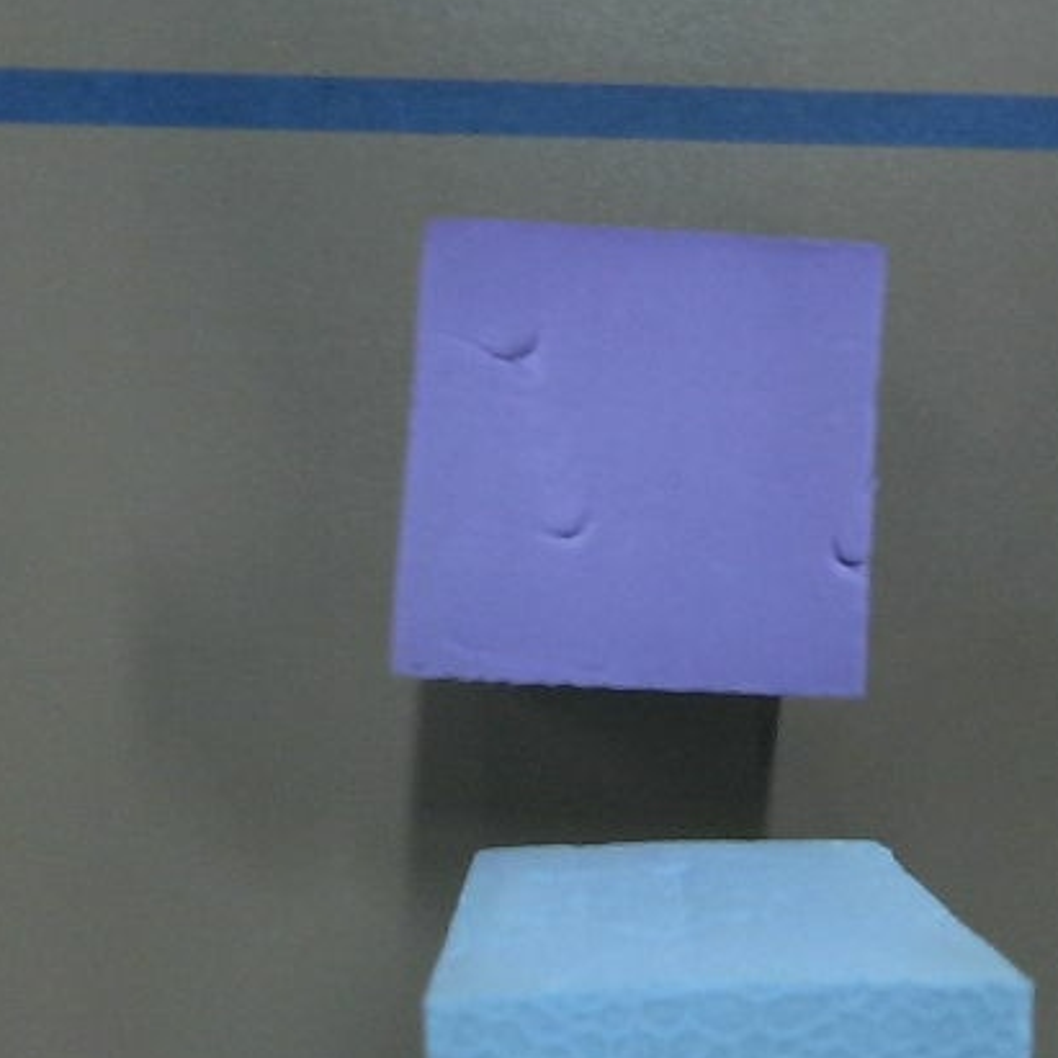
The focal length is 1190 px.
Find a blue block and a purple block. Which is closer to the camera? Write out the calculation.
Blue block: pixel (729, 1023), depth ≈ 11.2 cm
Purple block: pixel (644, 454), depth ≈ 15.2 cm
Compare the depths: 11.2 < 15.2
Closer: blue block
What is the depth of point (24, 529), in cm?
21.1
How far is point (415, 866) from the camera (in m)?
0.21
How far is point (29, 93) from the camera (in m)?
0.21
